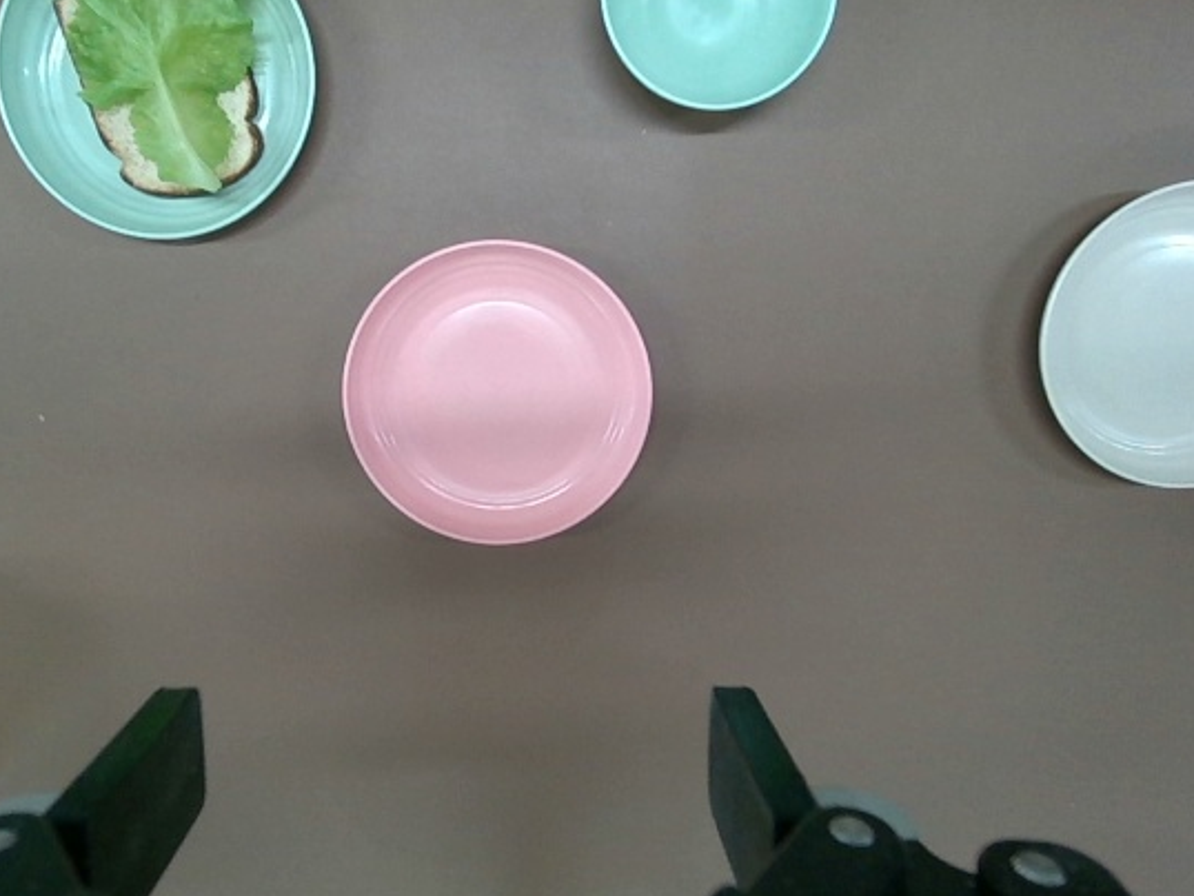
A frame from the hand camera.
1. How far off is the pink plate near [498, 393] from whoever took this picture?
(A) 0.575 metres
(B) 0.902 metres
(A)
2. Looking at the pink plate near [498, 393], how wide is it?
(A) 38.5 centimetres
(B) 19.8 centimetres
(B)
